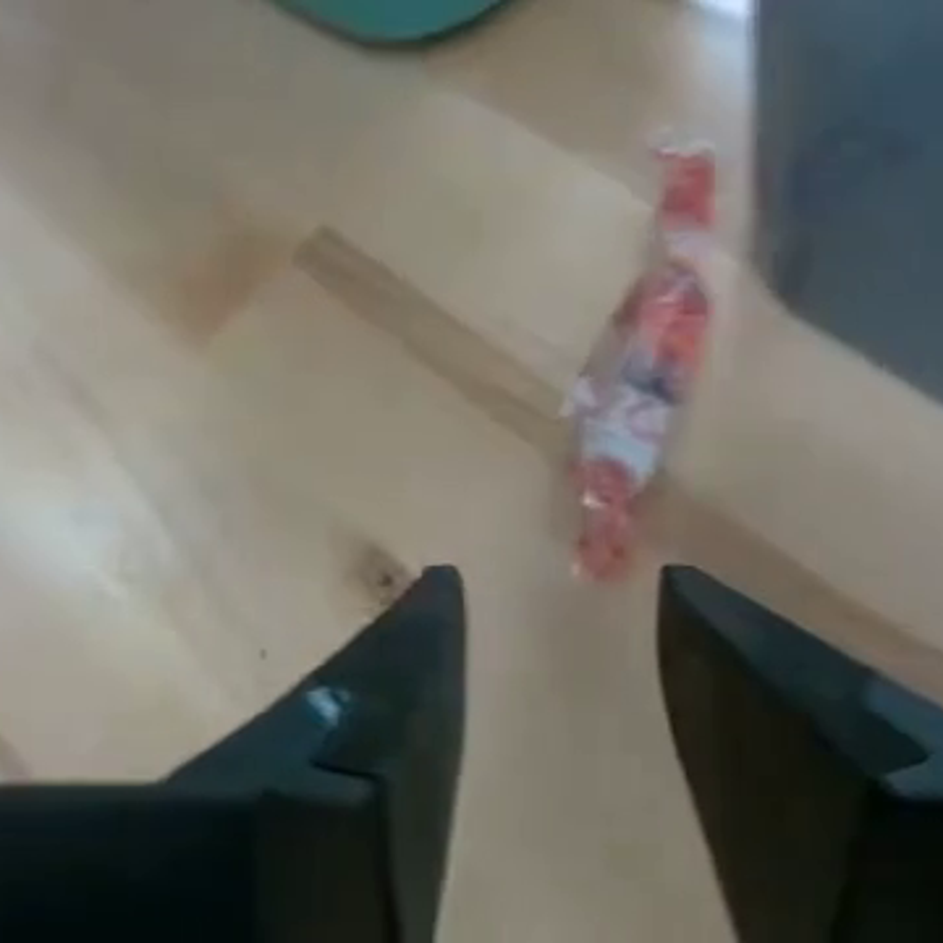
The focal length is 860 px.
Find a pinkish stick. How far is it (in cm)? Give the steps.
Pixel: (624, 394)
Endpoints: (598, 343), (697, 379)
Apparent span = sqrt((697 - 598)**2 + (379 - 343)**2) = 105 px
Actual span ~ 2.0 cm
Depth = focal length * actual span / apparent span = 860 * 2.0 / 105 = 16.4 cm
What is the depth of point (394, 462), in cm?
16.3
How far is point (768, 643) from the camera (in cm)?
8.3
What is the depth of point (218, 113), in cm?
20.2
